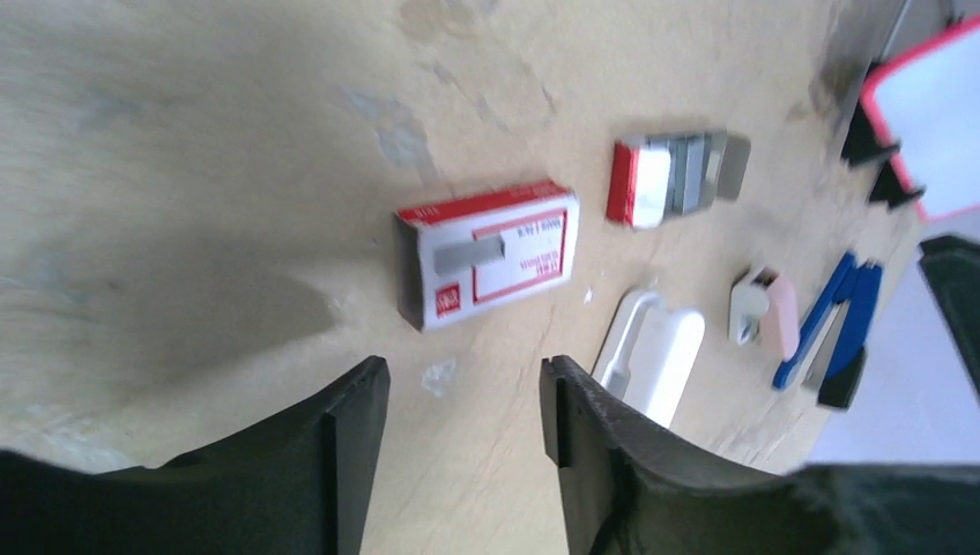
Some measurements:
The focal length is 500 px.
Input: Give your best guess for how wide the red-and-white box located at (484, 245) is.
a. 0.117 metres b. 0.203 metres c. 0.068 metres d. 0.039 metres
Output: d. 0.039 metres
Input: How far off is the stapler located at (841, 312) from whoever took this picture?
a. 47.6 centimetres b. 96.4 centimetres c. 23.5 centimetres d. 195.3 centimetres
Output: a. 47.6 centimetres
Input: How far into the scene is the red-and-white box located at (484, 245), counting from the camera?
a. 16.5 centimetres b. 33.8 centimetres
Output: a. 16.5 centimetres
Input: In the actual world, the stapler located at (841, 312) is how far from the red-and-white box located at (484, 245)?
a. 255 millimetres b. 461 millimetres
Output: b. 461 millimetres
